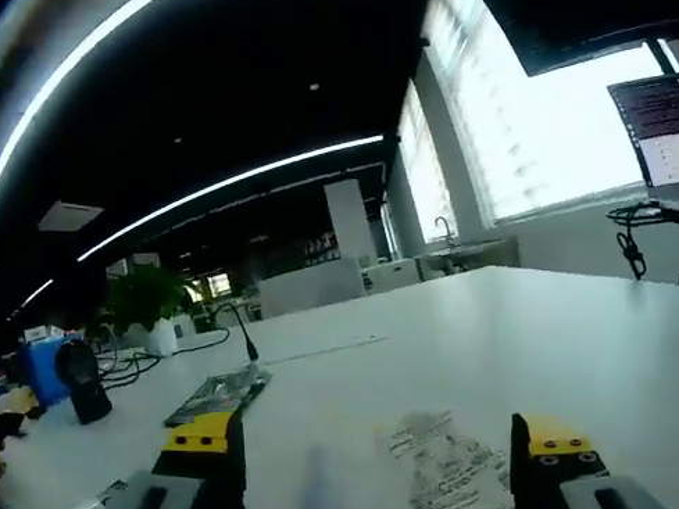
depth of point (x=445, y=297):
0.66 m
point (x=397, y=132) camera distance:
4.03 m
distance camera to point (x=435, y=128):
2.38 m
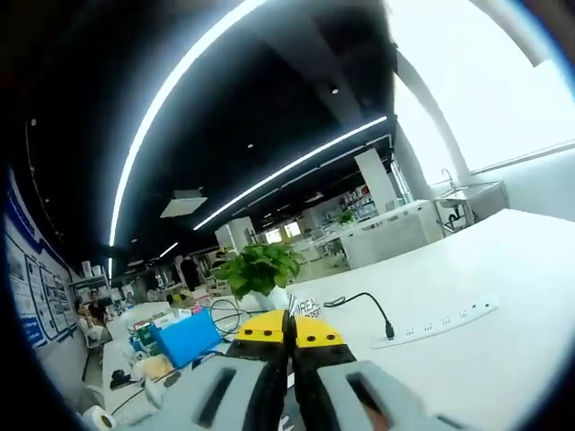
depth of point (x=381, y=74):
2.06 m
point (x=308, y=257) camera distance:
4.18 m
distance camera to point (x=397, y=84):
2.14 m
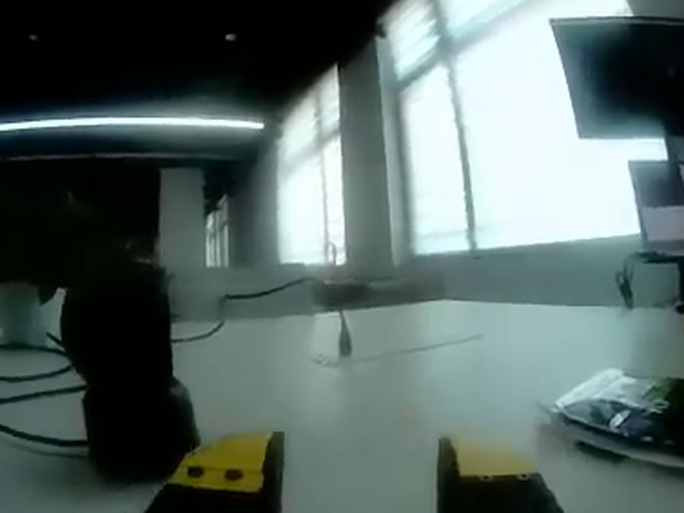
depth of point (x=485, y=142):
1.83 m
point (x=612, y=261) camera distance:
1.22 m
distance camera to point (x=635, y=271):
1.05 m
